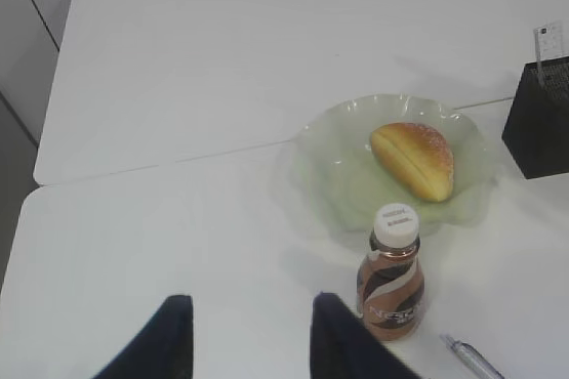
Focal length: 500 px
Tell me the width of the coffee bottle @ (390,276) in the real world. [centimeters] Around 5.1 cm, I'd say.
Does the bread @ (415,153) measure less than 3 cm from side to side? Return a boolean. false
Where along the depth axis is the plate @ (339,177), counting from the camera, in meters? It's 0.611 m away.
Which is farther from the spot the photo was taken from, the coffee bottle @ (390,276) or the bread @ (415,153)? The bread is farther.
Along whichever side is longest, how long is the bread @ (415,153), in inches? Around 4.0 in long.
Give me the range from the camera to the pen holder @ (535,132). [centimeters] Around 53.7 cm.
